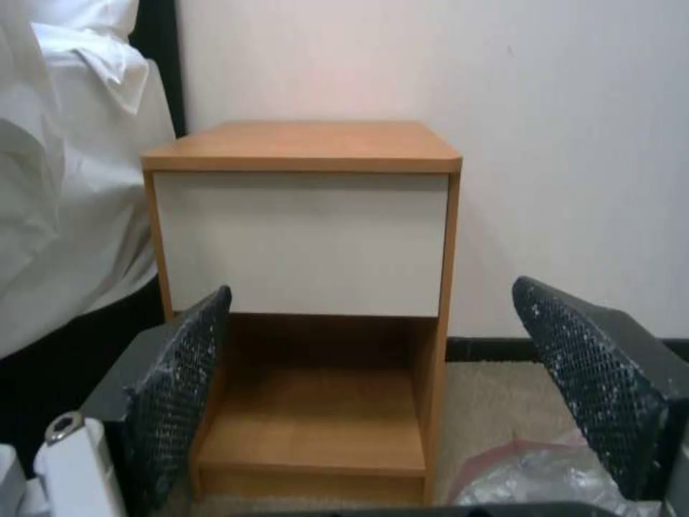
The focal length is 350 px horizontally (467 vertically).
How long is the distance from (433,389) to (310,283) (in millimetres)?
219

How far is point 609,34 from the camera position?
67.2 centimetres

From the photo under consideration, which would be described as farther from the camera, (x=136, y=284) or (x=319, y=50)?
(x=319, y=50)

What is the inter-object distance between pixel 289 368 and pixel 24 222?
0.525m

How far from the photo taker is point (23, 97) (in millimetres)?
274

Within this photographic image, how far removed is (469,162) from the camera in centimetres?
75.6

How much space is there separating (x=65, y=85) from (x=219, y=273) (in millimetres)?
253

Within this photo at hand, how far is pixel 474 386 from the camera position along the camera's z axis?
806 mm

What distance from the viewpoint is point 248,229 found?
1.518 ft

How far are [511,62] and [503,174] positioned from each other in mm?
171

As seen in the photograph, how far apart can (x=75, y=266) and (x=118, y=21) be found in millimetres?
321

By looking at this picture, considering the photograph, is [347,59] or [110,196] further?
[347,59]

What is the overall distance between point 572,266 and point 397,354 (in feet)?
1.461

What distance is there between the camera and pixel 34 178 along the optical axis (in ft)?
0.943

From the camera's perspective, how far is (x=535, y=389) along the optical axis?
79.7cm

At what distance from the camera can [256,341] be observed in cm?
81.5

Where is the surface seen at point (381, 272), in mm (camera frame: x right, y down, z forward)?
(50, 8, 473)

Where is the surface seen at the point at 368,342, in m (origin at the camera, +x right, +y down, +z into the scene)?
(0.057, 0.138, 0.823)

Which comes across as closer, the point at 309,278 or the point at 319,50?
the point at 309,278

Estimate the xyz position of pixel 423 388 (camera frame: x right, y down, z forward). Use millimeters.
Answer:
(135, 157, 594)

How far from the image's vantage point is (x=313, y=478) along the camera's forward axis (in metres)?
0.603
